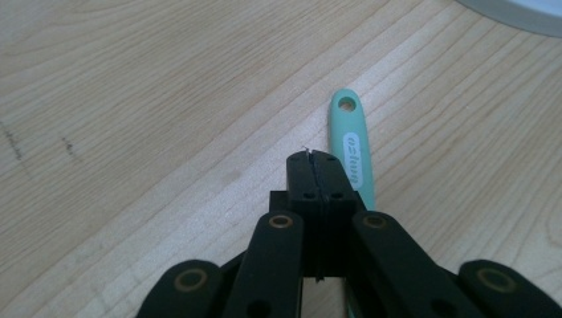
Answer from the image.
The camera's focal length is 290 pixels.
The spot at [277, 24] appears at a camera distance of 149 millimetres.
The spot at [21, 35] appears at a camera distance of 150 millimetres.
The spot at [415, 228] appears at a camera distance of 126 millimetres.
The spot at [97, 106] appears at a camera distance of 140 millimetres.
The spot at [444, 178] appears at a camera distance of 130 millimetres.
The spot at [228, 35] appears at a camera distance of 148 millimetres.
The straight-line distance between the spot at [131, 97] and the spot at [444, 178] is 153 millimetres.
